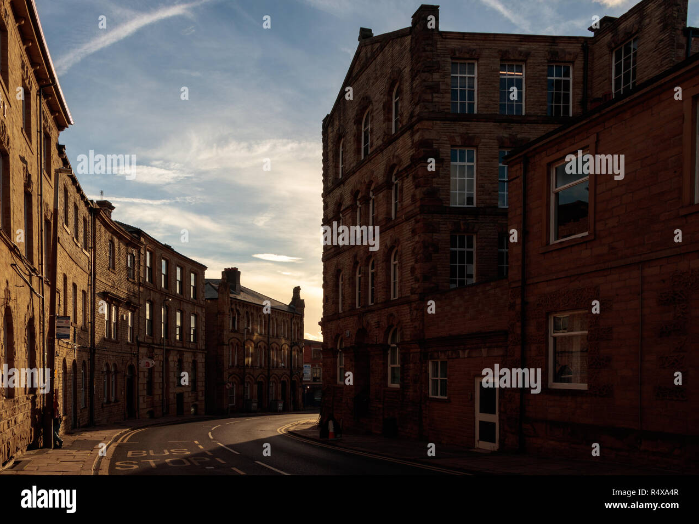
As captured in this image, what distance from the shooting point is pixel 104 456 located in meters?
18.7

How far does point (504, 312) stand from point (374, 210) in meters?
12.6

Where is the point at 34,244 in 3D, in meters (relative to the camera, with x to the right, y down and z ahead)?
(-9.25, -0.52, 18.90)

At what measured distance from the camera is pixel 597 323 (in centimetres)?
1512

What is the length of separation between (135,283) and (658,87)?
3411 centimetres

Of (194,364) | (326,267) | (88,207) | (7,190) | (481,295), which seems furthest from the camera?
(194,364)

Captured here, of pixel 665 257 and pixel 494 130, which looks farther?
pixel 494 130

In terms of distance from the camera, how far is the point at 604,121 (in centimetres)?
1536

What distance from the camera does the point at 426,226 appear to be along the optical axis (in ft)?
83.3

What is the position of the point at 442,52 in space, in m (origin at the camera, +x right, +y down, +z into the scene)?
(3.77, -8.53, 26.20)

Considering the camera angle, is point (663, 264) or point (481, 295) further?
point (481, 295)

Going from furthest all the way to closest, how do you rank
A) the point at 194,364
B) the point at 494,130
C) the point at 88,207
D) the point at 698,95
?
1. the point at 194,364
2. the point at 88,207
3. the point at 494,130
4. the point at 698,95

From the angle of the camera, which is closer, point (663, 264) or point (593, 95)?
point (663, 264)

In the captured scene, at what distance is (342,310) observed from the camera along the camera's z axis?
3478 centimetres

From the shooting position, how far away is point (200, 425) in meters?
36.4

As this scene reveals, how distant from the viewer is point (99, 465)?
54.0 feet

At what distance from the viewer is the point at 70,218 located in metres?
26.8

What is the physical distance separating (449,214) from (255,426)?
57.8 feet

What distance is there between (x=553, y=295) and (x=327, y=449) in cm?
991

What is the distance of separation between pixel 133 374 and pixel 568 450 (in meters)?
31.2

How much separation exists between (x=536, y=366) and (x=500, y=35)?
15.3 meters

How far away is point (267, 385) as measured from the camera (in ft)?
216

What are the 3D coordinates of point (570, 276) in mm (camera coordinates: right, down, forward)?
(5551, 365, 16169)
